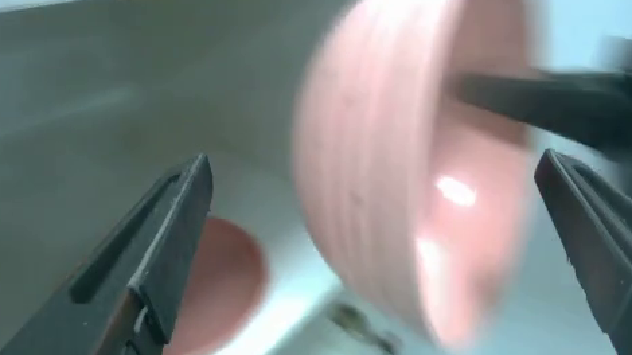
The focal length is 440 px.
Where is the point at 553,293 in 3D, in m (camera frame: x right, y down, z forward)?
(0.238, 0.116, 0.426)

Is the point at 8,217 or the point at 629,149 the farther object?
the point at 8,217

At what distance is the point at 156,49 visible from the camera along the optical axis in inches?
26.33

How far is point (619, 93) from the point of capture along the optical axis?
179mm

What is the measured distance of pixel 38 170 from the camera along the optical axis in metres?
0.548

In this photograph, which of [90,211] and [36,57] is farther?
[36,57]

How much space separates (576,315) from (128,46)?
0.721 metres

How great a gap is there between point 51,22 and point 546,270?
2.357 ft

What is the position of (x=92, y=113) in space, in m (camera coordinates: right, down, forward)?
(-0.319, -0.091, 0.655)

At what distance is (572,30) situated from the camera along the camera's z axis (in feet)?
1.035

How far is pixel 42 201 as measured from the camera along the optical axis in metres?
0.505

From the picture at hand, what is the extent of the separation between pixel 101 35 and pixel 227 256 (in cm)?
48.3

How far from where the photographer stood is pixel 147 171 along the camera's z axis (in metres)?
0.574

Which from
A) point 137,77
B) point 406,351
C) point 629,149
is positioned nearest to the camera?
point 629,149

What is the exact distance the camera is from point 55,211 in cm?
49.4

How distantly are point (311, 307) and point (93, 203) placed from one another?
0.920ft

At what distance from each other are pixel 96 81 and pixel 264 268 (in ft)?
1.614

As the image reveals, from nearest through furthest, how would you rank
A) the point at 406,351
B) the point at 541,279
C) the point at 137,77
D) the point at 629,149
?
the point at 629,149
the point at 541,279
the point at 406,351
the point at 137,77

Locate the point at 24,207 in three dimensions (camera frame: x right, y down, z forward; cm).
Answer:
(-31.3, 3.3, 49.4)

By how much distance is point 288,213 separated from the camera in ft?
1.727

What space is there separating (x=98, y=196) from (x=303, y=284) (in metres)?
0.265

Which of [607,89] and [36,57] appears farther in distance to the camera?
[36,57]

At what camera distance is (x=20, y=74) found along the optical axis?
0.652 meters
